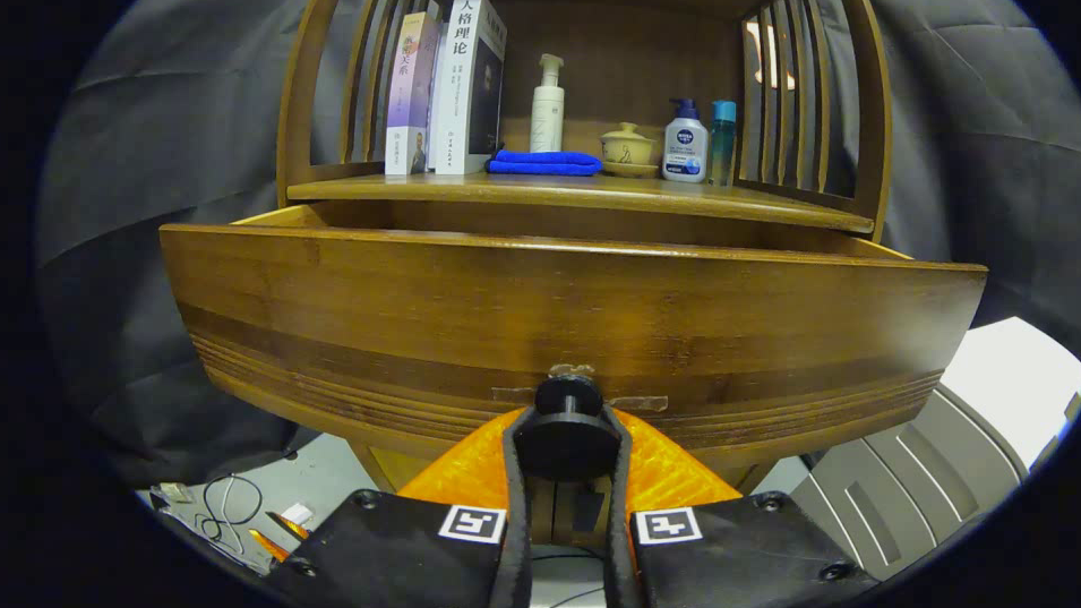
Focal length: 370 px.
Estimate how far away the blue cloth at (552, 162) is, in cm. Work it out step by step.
Real span ≈ 13.4 cm
Edge pixels: (489, 161), (601, 164)
Apparent span = √((601 - 489)² + (164 - 161)²) = 112 px
Distance = focal length × real span / apparent span = 370 × 13.4 / 112 = 44.3 cm
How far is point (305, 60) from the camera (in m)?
0.215
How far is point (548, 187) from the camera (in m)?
0.258
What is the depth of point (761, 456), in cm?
15.4
